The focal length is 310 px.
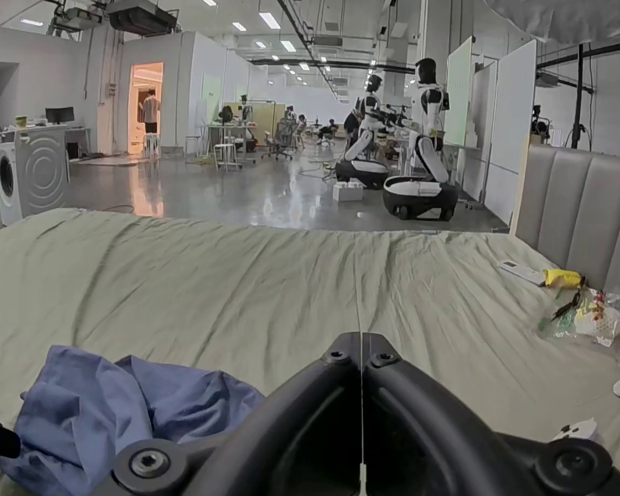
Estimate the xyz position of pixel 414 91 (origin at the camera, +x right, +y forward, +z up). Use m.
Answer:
(0.958, 2.531, 1.474)

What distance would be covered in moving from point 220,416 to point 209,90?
7662 mm

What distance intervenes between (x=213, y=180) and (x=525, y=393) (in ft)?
15.370

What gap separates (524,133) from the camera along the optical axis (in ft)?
6.775

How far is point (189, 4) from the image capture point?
220.76 inches

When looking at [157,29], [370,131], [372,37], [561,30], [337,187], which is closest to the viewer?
[561,30]

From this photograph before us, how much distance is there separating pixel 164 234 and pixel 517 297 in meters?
0.999

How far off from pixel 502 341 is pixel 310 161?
5814 millimetres

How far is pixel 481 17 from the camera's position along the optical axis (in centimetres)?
442.6

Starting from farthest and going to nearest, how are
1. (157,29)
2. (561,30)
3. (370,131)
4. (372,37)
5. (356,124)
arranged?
(372,37)
(157,29)
(356,124)
(370,131)
(561,30)

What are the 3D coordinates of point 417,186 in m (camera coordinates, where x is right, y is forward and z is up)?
(1.004, 2.708, 0.570)

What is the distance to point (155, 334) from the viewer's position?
0.494m

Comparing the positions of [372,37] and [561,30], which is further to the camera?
[372,37]

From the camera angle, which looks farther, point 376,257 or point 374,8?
point 374,8

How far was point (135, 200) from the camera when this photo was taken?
11.317ft

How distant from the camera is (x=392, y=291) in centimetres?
65.8

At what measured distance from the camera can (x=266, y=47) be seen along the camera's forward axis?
259.62 inches

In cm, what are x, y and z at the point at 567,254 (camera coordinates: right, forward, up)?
(70.6, 65.4, -4.4)

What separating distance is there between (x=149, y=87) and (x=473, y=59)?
23.095 feet

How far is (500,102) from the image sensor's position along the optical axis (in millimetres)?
2552

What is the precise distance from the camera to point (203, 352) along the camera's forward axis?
0.468 m

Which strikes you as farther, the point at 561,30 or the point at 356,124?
the point at 356,124

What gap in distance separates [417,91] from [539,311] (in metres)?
2.591
